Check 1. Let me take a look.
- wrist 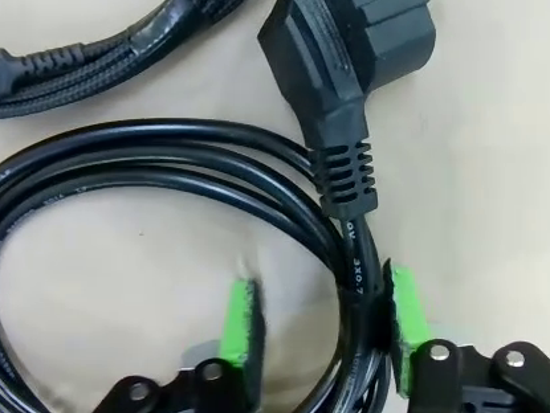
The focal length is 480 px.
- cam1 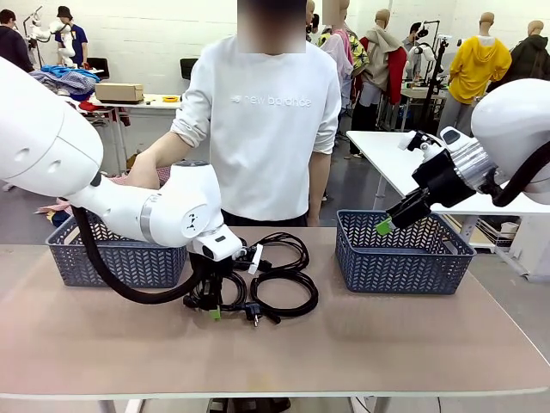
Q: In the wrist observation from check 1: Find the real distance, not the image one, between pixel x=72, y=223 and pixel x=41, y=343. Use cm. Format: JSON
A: {"estimate_cm": 5.8}
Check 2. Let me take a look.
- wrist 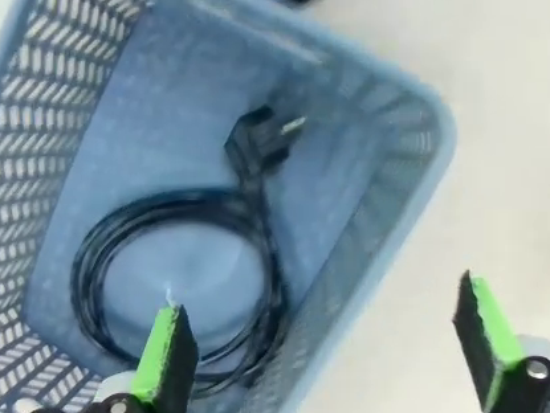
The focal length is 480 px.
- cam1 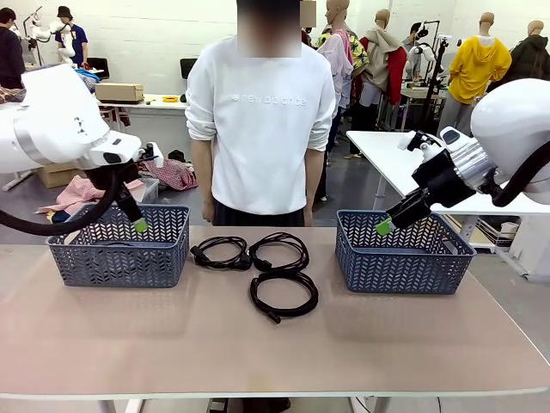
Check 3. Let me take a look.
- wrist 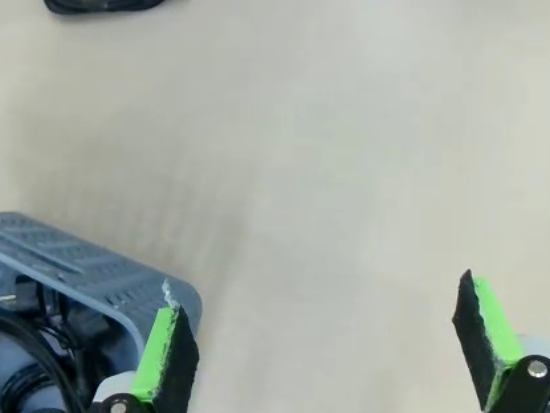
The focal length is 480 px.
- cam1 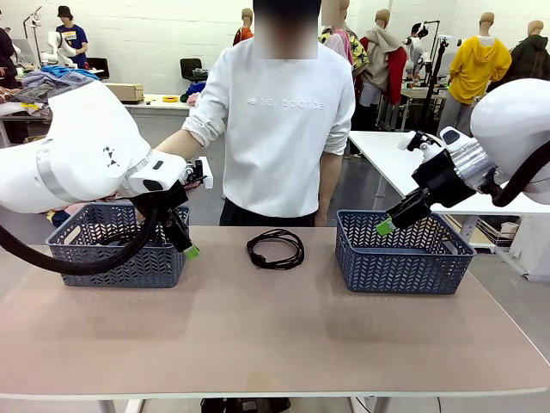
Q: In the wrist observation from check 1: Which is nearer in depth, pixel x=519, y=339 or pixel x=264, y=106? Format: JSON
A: {"estimate": "pixel x=264, y=106"}
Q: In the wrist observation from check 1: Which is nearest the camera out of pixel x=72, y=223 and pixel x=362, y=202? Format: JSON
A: {"estimate": "pixel x=362, y=202"}
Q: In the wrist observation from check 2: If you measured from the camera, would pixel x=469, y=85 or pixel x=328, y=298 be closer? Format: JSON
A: {"estimate": "pixel x=328, y=298"}
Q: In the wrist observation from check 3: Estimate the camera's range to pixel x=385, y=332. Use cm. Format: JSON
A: {"estimate_cm": 32.9}
